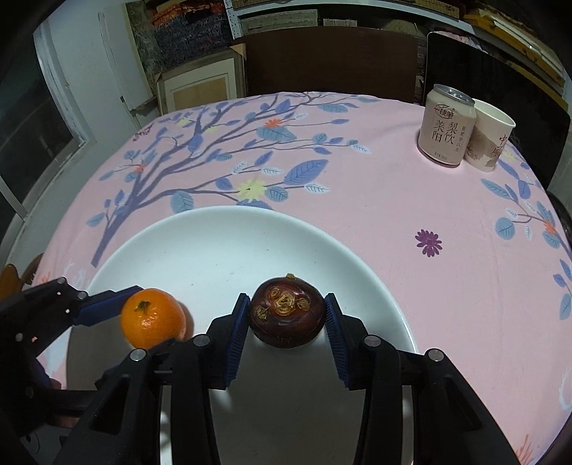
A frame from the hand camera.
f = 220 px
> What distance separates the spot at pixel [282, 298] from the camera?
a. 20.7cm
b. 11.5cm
b
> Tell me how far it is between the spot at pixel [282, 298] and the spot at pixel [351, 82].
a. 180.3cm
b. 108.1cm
b
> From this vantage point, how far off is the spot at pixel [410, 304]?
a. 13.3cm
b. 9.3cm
a
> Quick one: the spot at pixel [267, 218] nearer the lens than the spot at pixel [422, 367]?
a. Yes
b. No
b
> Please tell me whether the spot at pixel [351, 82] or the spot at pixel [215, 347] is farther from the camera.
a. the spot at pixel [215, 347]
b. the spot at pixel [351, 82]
b
